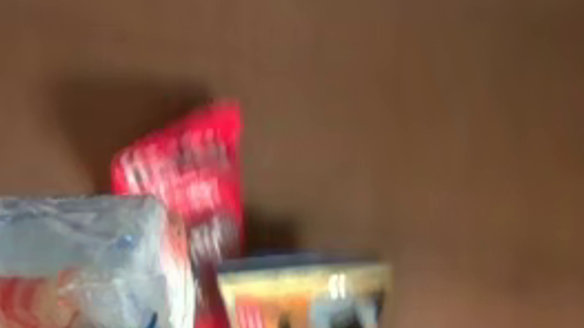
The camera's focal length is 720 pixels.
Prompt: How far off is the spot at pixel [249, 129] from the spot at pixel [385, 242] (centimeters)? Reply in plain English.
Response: I'd say 15.3 centimeters.

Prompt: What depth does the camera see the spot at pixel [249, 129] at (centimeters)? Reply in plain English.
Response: The camera is 54.6 centimeters from the spot at pixel [249, 129].

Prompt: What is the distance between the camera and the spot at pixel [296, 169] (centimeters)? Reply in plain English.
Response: Roughly 56.9 centimeters.

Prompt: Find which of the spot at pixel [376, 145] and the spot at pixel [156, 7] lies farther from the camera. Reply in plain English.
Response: That would be the spot at pixel [376, 145].

